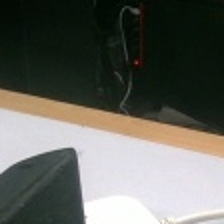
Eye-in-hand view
What's the straight distance from the surface at (71, 61) over to the surface at (213, 214)? No need to be exact.
Approx. 1.4 m.
Check if the surface at (142, 79) is closer to camera than the surface at (213, 214).
No.
Between the surface at (186, 22) and the surface at (142, 79), what's the distance? No need to be exact.
Approx. 0.3 m.
In this picture, how far from the camera is the surface at (49, 59)? No need to be exact.
Approx. 1.7 m.
Compute the depth of the surface at (102, 154) in camera coordinates. No need to be exact.
Approx. 0.4 m.
How much farther off is the surface at (186, 22) than the surface at (2, 57)? No need to be exact.
Approx. 0.4 m.
